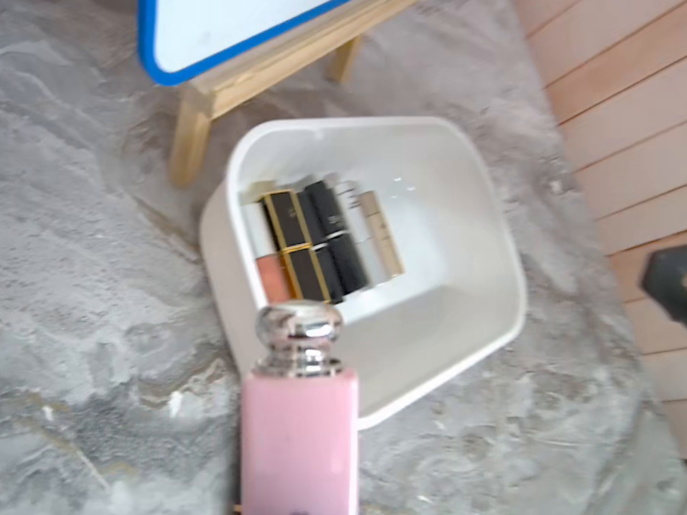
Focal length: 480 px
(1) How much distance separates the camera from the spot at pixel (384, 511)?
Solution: ~0.318 m
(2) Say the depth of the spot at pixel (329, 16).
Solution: ~0.288 m
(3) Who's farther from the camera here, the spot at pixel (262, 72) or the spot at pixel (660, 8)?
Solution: the spot at pixel (660, 8)
